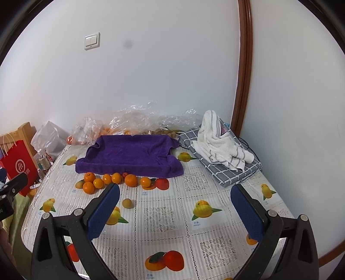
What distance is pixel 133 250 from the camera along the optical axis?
0.713 ft

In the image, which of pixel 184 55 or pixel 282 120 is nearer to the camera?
pixel 282 120

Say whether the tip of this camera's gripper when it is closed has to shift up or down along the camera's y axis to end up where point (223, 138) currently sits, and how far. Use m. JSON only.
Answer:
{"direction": "up", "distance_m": 0.066}

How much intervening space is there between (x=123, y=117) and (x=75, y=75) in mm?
382

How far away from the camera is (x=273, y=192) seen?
1.179 feet

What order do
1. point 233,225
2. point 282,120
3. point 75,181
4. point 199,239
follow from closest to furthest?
point 199,239
point 233,225
point 75,181
point 282,120

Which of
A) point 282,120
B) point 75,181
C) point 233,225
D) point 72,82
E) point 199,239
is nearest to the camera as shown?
point 199,239

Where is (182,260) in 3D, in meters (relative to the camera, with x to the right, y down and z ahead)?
(0.017, 0.243, 0.206)

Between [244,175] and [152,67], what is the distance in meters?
0.607

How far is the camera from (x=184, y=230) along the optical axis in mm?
270

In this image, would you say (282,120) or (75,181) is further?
(282,120)

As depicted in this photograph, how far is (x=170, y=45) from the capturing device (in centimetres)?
49.9

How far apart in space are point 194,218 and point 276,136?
473mm

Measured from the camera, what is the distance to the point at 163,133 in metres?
0.627

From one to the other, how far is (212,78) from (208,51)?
15.4cm

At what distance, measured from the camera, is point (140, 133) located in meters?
0.593

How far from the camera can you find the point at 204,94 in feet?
2.135

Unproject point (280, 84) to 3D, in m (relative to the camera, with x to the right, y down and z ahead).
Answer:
(0.438, -0.259, 0.373)

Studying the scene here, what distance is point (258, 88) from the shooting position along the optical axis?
52.2 cm

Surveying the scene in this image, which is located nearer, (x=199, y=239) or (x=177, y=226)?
(x=199, y=239)

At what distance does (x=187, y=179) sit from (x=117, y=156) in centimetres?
28.2

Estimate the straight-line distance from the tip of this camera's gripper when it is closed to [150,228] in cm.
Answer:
22.1

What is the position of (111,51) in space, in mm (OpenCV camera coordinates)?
(-311, -465, 465)

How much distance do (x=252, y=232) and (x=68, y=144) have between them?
0.781 m

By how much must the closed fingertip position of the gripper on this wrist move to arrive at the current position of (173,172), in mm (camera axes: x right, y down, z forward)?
(-7, 49, 300)

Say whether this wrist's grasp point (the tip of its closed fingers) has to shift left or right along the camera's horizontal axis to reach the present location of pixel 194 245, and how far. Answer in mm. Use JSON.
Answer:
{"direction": "right", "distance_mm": 43}

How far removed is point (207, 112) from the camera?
554 mm
